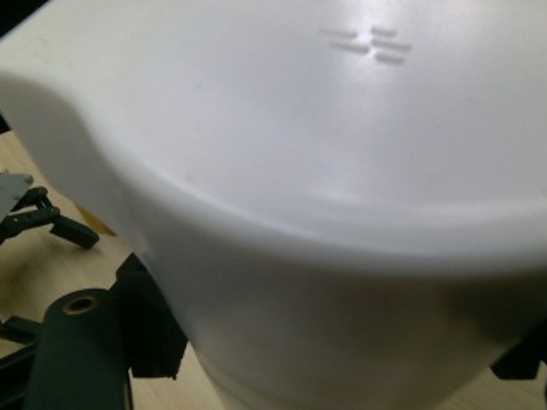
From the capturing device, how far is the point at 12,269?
1.134ft

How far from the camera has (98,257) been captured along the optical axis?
0.356 metres

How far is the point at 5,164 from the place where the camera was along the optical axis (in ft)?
1.447

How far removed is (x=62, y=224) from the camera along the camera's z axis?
337mm

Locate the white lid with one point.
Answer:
(368, 171)

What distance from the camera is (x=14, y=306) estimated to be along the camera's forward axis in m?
0.321

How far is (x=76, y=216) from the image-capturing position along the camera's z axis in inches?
15.55

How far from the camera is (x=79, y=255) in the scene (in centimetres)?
35.7

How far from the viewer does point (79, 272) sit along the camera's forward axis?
1.128 ft
